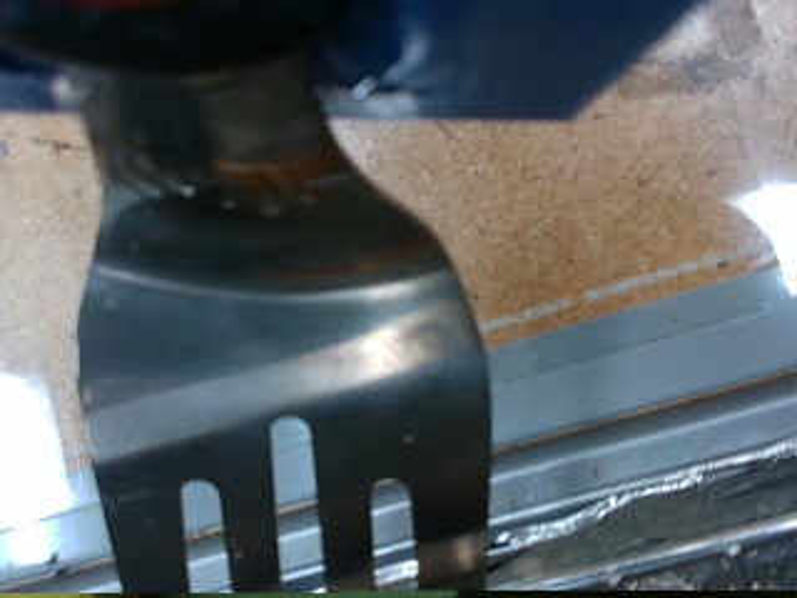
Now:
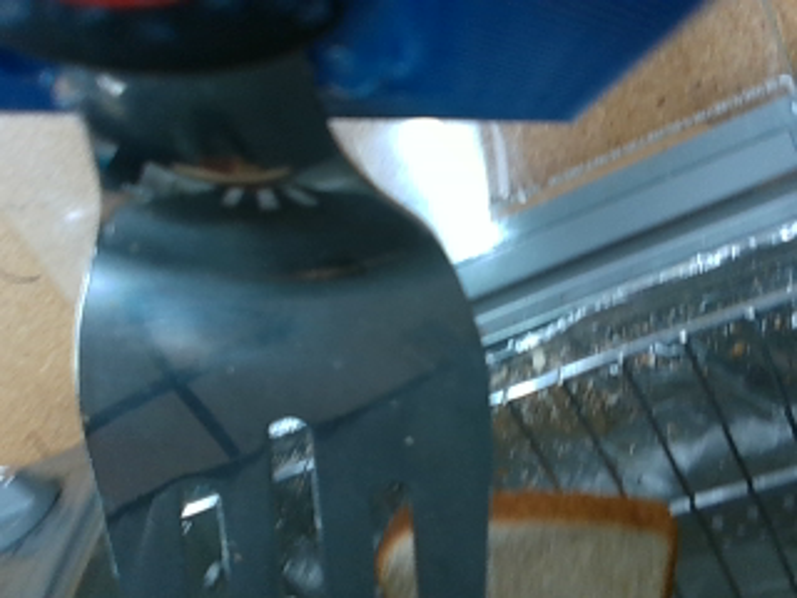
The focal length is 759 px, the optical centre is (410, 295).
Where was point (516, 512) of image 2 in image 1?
out of view
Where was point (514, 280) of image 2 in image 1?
[516, 440]
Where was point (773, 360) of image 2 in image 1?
out of view
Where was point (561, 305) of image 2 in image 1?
[592, 484]
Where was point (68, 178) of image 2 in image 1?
out of view
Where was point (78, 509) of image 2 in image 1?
out of view
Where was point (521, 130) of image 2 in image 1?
[537, 272]
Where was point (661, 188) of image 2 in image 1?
[756, 327]
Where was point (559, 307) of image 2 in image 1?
[587, 487]
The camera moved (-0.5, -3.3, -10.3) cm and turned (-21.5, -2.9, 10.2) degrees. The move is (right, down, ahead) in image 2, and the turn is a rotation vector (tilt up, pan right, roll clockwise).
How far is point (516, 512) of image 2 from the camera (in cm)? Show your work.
In image 1: out of view, so can't triangulate
Depth: about 23.8 cm
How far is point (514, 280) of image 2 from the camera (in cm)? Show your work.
In image 1: (516, 440)
Lens distortion: small
Without the rotation = (516, 440) rotated by (21.5, 2.9, -10.2) degrees = (555, 128)
Parallax in y = 128 - 280 = -152 px
Pixels from centre = 128 - 295 = -167 px
Depth = (focal length * move down - pixels from centre * move ahead) / parallax = (759 * (-3.3) - (-167) * (-10.3)) / (-152) = (-2504.7 - 1720.1) / (-152) = -4224.8 / (-152) = 27.8 cm
